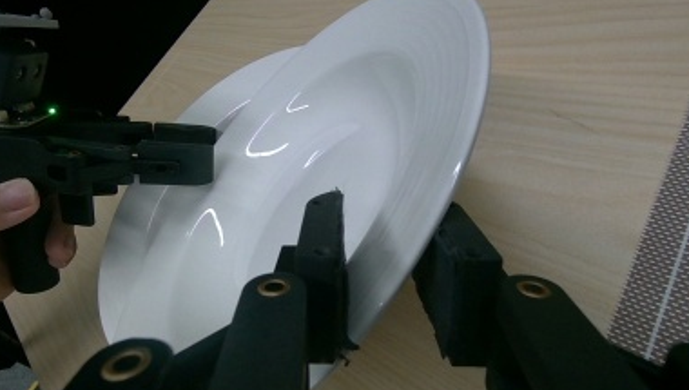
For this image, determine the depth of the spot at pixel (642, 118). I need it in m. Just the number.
0.179
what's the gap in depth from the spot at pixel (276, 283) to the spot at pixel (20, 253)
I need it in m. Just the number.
0.164
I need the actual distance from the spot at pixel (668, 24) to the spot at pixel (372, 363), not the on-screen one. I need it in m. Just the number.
0.222
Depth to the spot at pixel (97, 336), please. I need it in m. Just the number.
0.282
